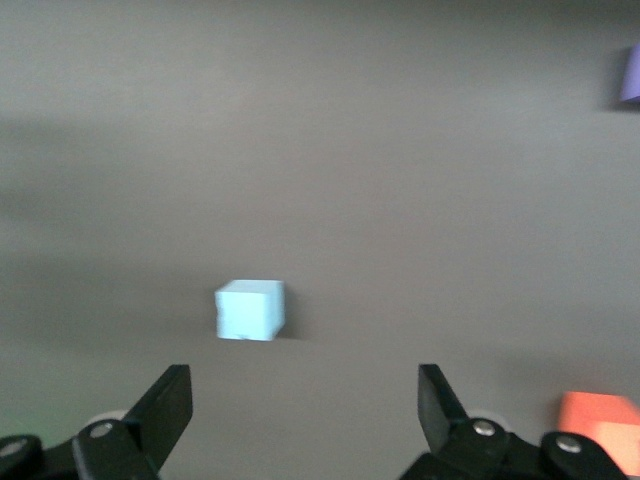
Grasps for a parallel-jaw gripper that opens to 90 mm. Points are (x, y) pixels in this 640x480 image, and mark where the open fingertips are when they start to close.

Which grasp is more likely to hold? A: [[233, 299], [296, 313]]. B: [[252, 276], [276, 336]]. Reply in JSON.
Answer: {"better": "B", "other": "finger_hits_object"}

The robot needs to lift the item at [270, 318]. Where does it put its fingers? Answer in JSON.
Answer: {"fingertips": [[217, 308], [286, 318]]}

